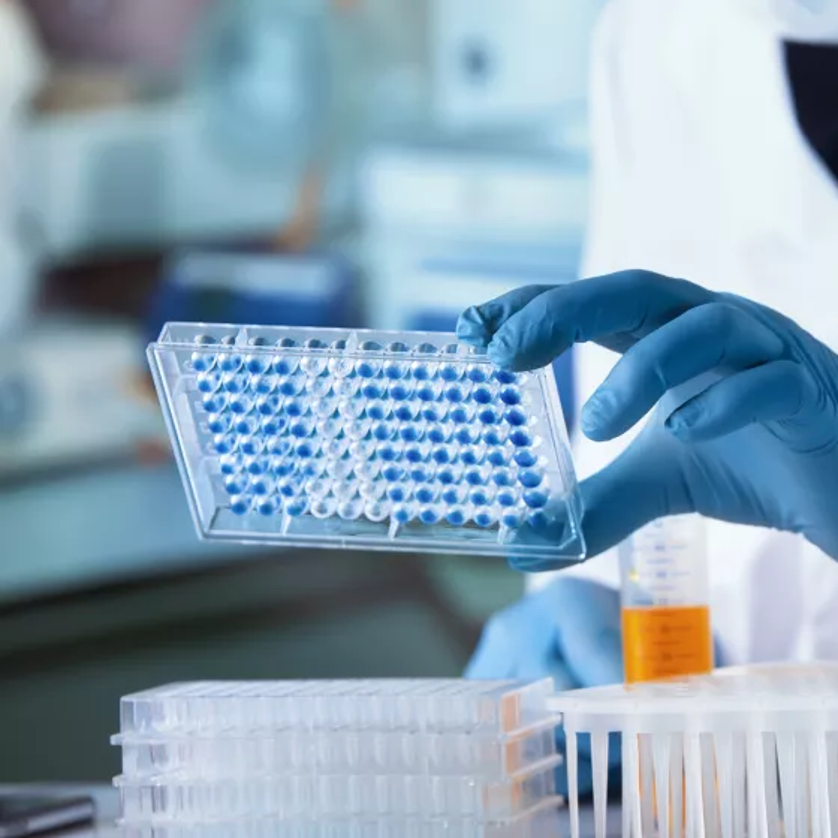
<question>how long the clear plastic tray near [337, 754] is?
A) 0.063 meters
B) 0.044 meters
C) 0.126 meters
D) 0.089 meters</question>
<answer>C) 0.126 meters</answer>
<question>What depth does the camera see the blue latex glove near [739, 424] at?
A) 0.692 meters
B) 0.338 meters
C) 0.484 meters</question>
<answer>A) 0.692 meters</answer>
